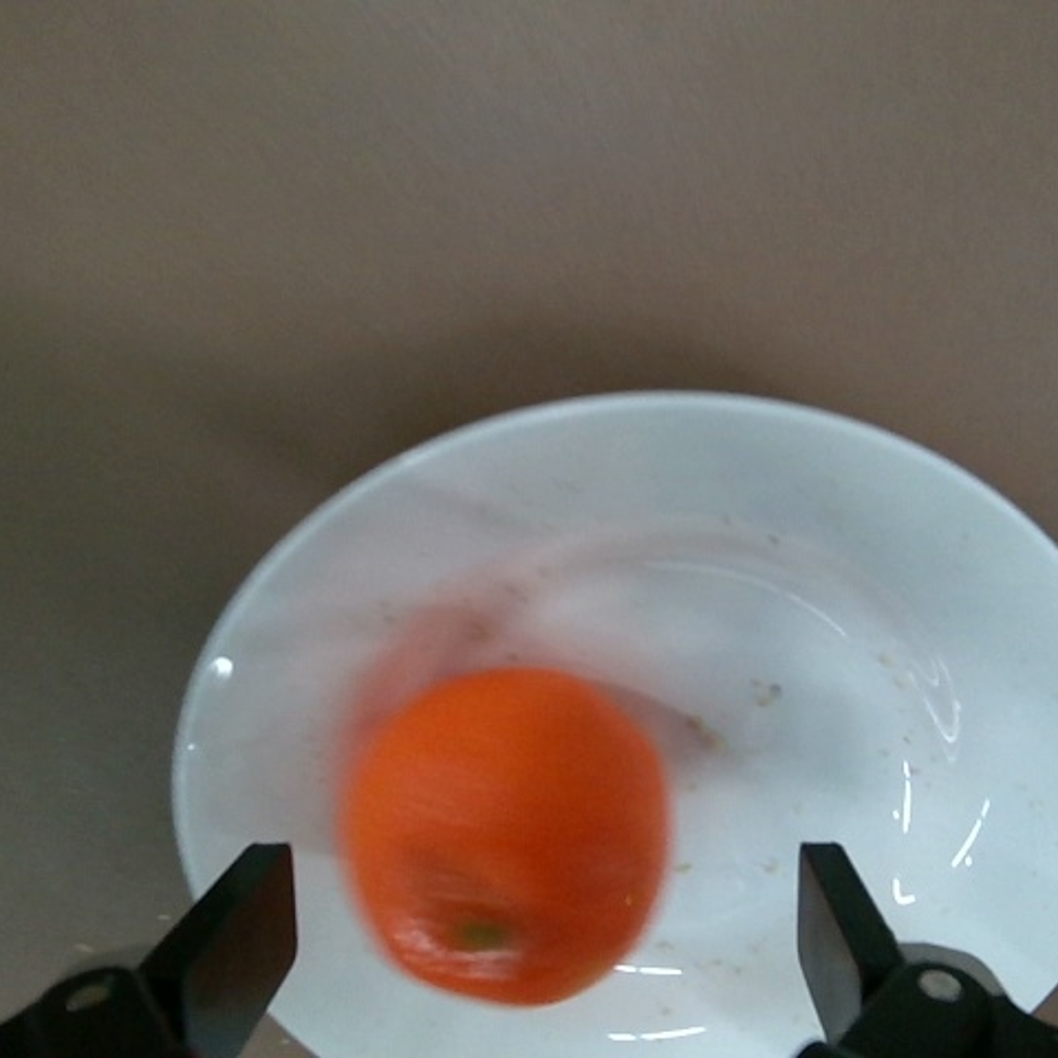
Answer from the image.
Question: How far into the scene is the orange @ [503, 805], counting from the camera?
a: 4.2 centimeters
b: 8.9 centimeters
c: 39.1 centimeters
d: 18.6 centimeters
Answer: d

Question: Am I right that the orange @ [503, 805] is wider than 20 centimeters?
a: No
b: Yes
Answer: a

